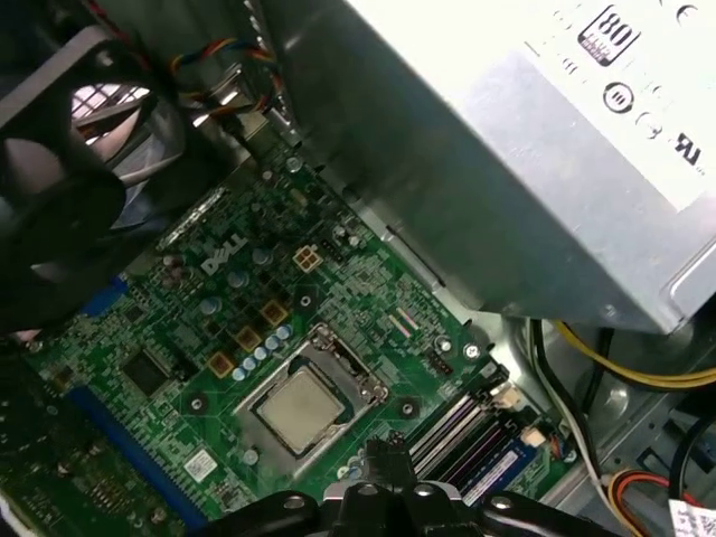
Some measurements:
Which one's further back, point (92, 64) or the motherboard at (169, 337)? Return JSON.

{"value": "motherboard at (169, 337)"}

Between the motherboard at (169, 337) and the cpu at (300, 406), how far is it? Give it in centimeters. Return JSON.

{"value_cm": 7.6}

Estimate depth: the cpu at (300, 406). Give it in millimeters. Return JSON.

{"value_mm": 219}

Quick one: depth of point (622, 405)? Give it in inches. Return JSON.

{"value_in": 9.4}

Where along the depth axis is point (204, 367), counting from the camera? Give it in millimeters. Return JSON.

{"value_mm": 225}

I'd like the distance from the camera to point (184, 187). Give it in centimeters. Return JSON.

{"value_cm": 16.9}

